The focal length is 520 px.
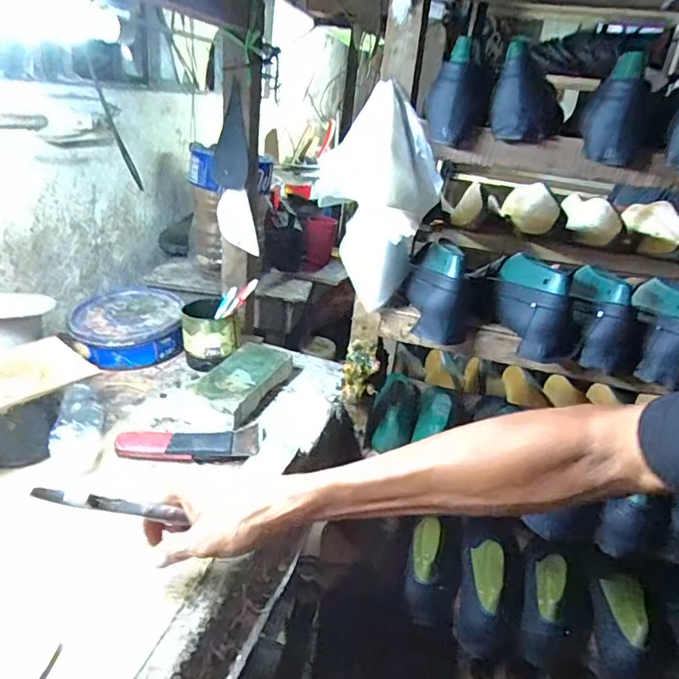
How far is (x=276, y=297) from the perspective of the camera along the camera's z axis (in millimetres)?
1112

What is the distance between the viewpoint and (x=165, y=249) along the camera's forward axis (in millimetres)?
1264

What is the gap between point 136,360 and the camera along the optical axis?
0.83m

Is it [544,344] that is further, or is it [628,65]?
[544,344]

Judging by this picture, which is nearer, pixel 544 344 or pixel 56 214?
pixel 544 344

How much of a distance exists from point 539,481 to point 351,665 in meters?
0.82

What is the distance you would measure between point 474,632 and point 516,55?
80.3 cm

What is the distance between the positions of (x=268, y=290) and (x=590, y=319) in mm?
695

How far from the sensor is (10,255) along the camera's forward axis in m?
0.92

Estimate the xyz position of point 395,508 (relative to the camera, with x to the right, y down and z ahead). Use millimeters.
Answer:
(47, 140, 427)

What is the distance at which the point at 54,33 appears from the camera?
874 millimetres

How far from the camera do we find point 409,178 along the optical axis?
0.64 meters

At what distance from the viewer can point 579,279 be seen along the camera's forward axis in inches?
27.62

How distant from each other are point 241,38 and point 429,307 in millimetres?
502

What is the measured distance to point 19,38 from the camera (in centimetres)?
88.7

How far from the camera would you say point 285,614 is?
105.5 cm

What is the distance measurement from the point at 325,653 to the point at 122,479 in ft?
2.15

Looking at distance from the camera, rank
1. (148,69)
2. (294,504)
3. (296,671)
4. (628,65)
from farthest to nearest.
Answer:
(148,69)
(296,671)
(628,65)
(294,504)

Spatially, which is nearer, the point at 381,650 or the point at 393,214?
the point at 393,214

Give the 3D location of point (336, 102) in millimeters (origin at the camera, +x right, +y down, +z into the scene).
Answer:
(-13, -944, 2052)

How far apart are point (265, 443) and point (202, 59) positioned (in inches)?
45.06

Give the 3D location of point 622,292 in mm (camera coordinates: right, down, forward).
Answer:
(339, -56, 616)

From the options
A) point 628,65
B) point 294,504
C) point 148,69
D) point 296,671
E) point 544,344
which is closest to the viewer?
point 294,504
